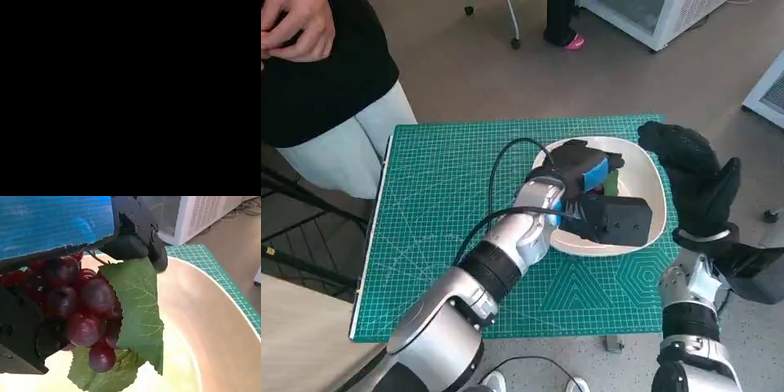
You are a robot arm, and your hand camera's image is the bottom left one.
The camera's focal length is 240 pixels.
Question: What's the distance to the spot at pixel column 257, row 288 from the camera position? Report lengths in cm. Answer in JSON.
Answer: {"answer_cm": 145.2}

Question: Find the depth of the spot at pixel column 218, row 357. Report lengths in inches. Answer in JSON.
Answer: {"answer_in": 9.3}

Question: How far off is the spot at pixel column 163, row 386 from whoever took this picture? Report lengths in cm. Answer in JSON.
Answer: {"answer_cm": 22.2}

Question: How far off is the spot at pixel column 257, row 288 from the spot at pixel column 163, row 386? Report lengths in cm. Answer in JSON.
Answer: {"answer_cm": 143.5}

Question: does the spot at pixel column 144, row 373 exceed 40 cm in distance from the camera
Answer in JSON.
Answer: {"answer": false}

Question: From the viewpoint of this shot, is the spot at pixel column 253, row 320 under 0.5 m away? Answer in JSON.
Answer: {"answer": true}

